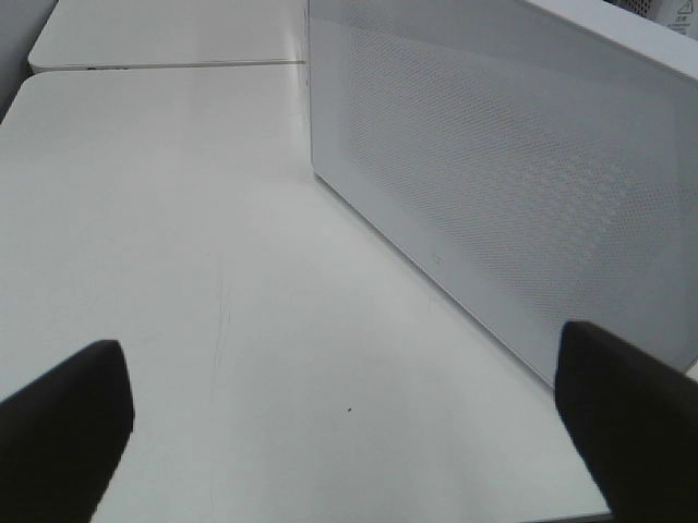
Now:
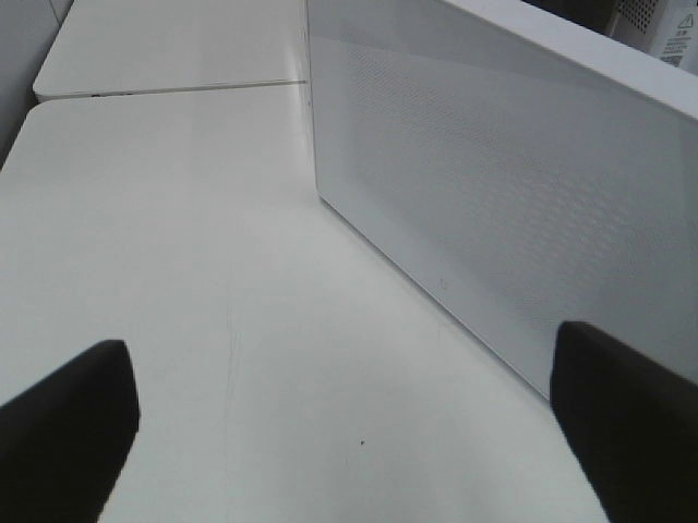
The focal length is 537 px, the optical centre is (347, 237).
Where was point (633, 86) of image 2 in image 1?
[633, 48]
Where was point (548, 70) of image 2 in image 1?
[549, 34]
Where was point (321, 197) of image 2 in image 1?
[315, 174]
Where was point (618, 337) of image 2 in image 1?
[610, 308]
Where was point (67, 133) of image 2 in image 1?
[61, 104]
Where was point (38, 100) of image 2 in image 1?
[33, 72]
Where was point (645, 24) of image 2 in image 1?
[645, 9]
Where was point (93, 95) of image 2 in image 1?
[89, 68]
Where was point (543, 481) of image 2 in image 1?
[530, 454]
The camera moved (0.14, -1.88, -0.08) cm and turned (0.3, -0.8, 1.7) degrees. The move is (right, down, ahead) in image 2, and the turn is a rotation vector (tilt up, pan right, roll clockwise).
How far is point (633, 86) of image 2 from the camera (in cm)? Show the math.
Match in image 1: (633, 48)
Lens distortion: small
With the camera's turn undone = (633, 48) rotated by (-0.3, 0.8, -1.7) degrees = (636, 41)
Shift in y = 41 − 86 = -45 px
Pixels from centre = 41 − 237 = -196 px
Depth = (focal length × move down − pixels from centre × move ahead) / shift = (537 × (-1.88) − (-196) × (-0.08)) / (-45) = (-1009.56 − 15.68) / (-45) = -1025.24 / (-45) = 22.8 cm
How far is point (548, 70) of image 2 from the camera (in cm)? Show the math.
Match in image 1: (549, 34)
Lens distortion: small
With the camera's turn undone = (549, 34) rotated by (-0.3, 0.8, -1.7) degrees = (551, 30)
Shift in y = 30 − 70 = -40 px
Pixels from centre = 30 − 237 = -207 px
Depth = (focal length × move down − pixels from centre × move ahead) / shift = (537 × (-1.88) − (-207) × (-0.08)) / (-40) = (-1009.56 − 16.56) / (-40) = -1026.12 / (-40) = 25.7 cm
